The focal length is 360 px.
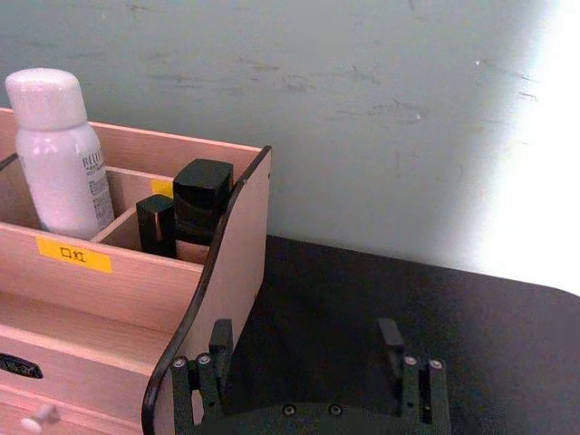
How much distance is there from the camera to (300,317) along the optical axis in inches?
12.32

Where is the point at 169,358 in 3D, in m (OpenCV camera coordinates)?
(-0.053, 0.063, 0.158)

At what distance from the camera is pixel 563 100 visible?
1.005ft

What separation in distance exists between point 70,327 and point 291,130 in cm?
25.6

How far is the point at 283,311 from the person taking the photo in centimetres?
31.8

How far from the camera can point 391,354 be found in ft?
0.462

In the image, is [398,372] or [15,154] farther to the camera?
[15,154]

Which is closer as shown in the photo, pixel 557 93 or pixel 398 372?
pixel 398 372

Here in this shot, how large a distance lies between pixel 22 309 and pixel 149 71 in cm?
25.0

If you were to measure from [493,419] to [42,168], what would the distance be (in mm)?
337

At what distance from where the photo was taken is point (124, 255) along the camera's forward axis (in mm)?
205

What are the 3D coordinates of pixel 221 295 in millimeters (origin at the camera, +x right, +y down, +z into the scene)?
(-41, 48, 220)

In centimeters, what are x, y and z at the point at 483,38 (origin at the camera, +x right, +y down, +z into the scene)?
(16.3, -15.0, 29.5)

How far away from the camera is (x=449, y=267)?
1.343 feet

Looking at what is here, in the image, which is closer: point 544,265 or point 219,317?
point 219,317

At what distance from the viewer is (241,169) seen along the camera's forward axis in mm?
286

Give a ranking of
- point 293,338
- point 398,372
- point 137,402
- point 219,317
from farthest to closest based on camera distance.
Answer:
point 293,338, point 219,317, point 137,402, point 398,372

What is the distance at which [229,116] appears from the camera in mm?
372

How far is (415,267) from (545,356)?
134mm

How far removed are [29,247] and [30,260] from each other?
0.037ft

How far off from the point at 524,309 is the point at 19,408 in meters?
0.417

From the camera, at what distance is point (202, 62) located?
34.9 cm

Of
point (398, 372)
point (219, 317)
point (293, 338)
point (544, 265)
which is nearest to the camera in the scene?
point (398, 372)
